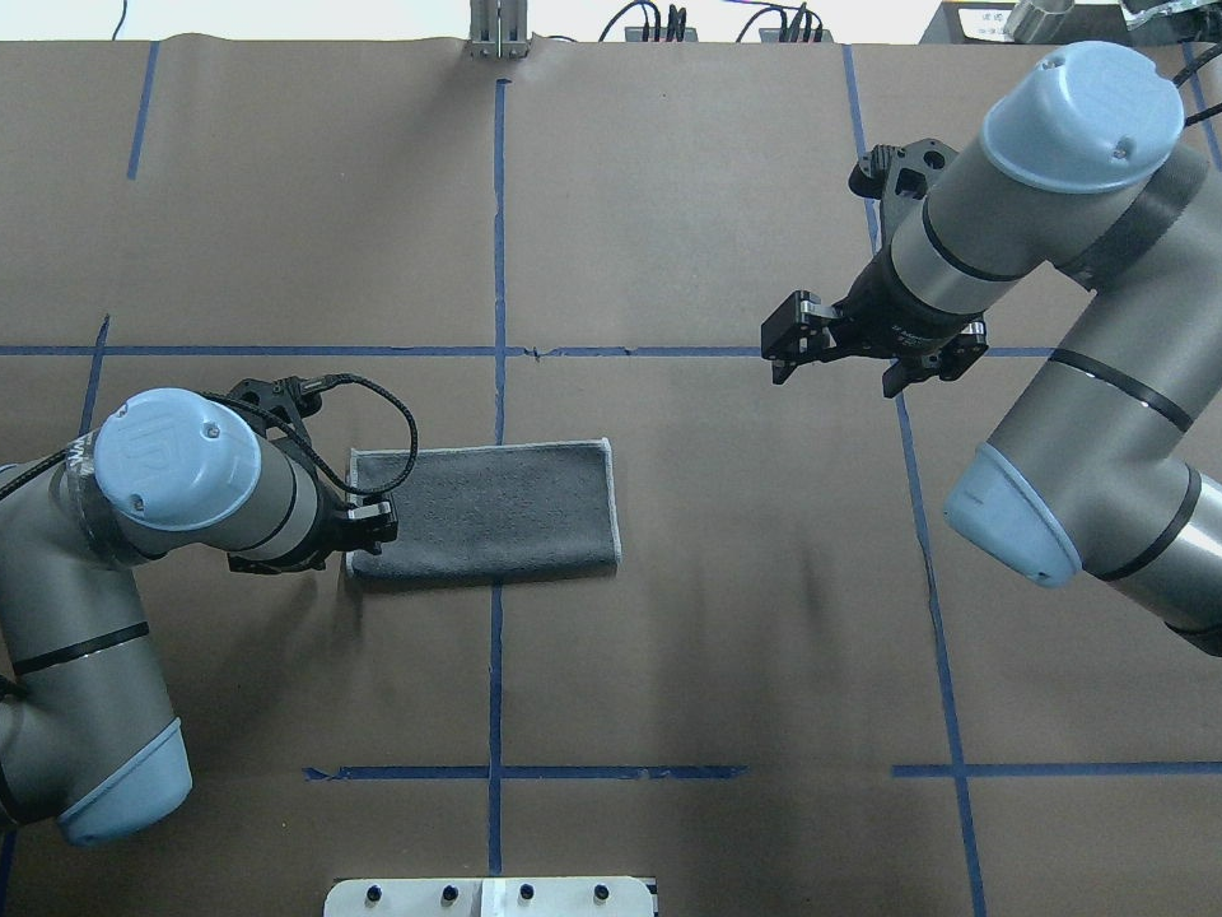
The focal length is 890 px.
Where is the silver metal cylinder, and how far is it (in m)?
(1031, 22), 1.079 m
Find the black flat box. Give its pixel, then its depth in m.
(952, 23), 1.111 m
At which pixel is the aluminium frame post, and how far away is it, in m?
(498, 28), 0.990 m
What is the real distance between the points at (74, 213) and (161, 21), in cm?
40.1
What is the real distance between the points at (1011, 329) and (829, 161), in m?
0.264
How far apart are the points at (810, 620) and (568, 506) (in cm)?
24.1
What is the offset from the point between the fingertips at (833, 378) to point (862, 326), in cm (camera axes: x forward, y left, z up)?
-11.8, 2.2, 2.5
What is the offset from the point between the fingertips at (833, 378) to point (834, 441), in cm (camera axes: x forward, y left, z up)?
14.3, -5.2, -4.8
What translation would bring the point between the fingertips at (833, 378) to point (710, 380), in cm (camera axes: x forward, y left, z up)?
16.8, 6.3, 1.4
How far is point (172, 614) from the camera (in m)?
0.798
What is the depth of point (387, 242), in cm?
93.9
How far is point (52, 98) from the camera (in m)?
1.004
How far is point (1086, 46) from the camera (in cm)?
42.6
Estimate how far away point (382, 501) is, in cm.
69.5
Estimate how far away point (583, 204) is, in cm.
96.6
